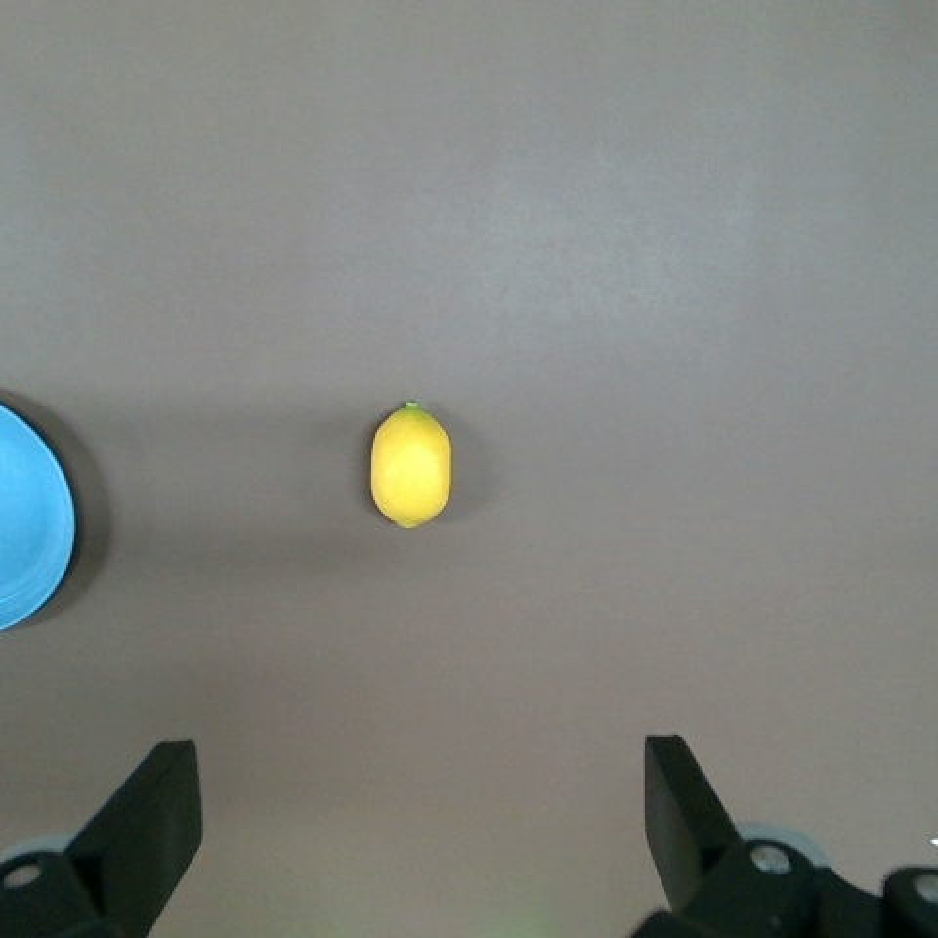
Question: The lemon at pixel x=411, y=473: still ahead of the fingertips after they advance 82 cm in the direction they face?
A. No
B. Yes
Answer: A. No

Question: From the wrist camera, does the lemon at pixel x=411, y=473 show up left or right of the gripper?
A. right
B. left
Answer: B. left

